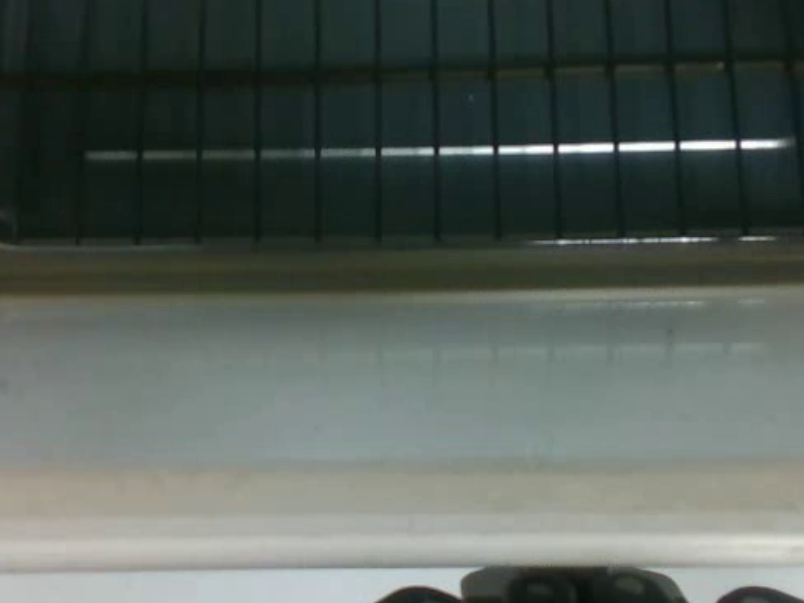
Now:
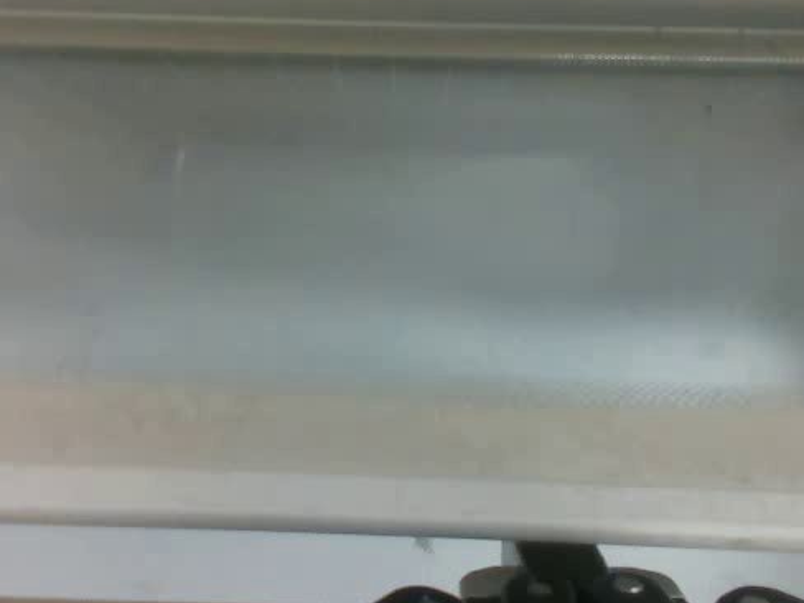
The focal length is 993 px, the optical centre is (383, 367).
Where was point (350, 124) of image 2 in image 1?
[347, 367]
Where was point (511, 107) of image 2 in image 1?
[494, 344]
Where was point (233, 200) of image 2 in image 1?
[246, 448]
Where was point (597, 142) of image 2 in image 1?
[573, 376]
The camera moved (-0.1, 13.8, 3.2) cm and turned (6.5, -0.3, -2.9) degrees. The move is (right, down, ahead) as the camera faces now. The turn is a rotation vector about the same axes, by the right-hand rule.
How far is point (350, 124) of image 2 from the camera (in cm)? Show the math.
Same point in image 1: (347, 367)
Lens distortion: small
With the camera's turn undone = (347, 367) rotated by (-6.5, 0.3, 2.9) degrees = (349, 478)
Shift in y = 478 - 124 = 354 px
Pixels from centre = 478 - 367 = 111 px
Depth = (focal length × move down - pixels from centre × move ahead) / shift = (993 × 13.8 - 111 × 3.2) / 354 = (13703.4 - 355.2) / 354 = 13348.2 / 354 = 37.7 cm
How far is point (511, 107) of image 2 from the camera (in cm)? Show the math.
Same point in image 1: (494, 344)
Lens distortion: small
With the camera's turn undone = (494, 344) rotated by (-6.5, 0.3, 2.9) degrees = (498, 463)
Shift in y = 463 - 107 = 356 px
Pixels from centre = 463 - 367 = 96 px
Depth = (focal length × move down - pixels from centre × move ahead) / shift = (993 × 13.8 - 96 × 3.2) / 356 = (13703.4 - 307.2) / 356 = 13396.2 / 356 = 37.6 cm
